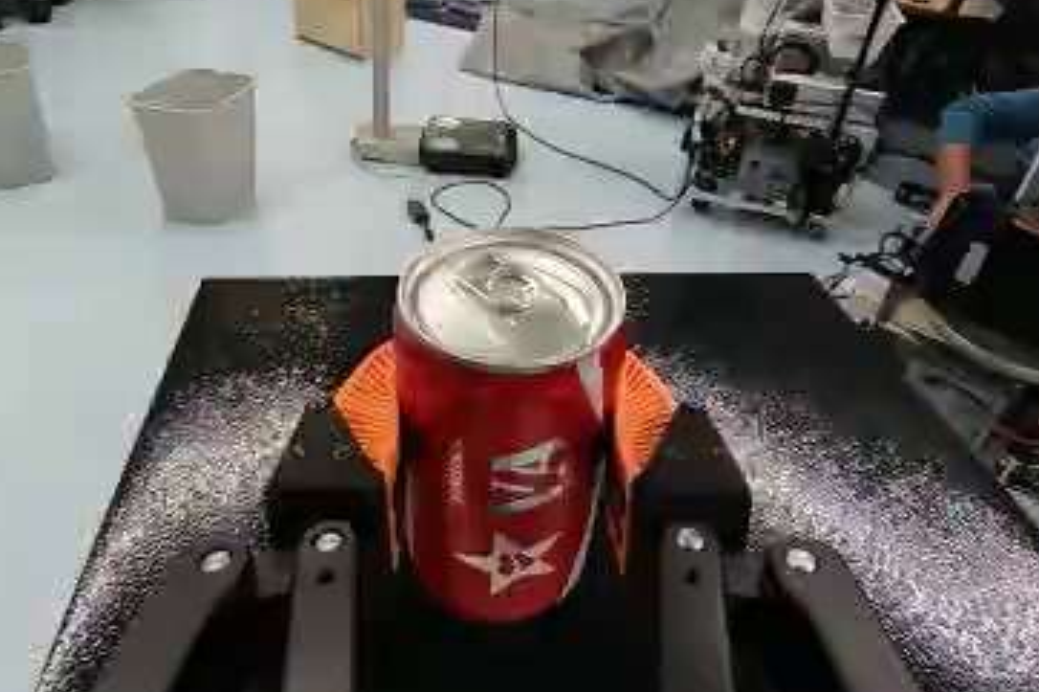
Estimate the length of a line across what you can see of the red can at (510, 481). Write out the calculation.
Physical size ~ 12.2 cm
Edge pixels: (510, 231), (510, 618)
Size in pixels = 618 - 231 = 387 px
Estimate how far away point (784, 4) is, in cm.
243.3
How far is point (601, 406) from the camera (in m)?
0.189
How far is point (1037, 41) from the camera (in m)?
2.115
